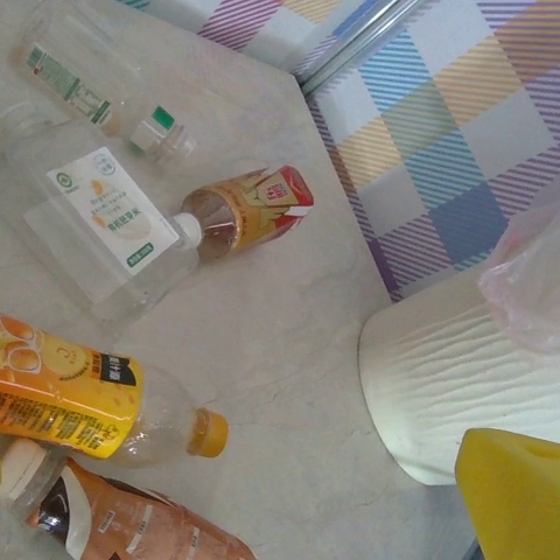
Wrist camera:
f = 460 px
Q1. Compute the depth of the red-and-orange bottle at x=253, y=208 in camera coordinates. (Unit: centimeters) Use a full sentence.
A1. The estimated depth of the red-and-orange bottle at x=253, y=208 from the camera is 40.4 cm.

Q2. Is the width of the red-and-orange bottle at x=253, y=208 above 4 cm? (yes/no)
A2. Yes

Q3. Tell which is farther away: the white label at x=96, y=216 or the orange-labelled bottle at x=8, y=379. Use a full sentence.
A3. Of the white label at x=96, y=216 and the orange-labelled bottle at x=8, y=379, the more remote from the camera is the white label.

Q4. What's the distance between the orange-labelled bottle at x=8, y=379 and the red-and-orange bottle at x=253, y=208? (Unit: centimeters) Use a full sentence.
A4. The distance of the orange-labelled bottle at x=8, y=379 from the red-and-orange bottle at x=253, y=208 is about 25.1 cm.

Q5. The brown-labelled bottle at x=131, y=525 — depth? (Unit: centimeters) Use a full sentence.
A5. Measured from the camera, the brown-labelled bottle at x=131, y=525 is 24.2 cm away.

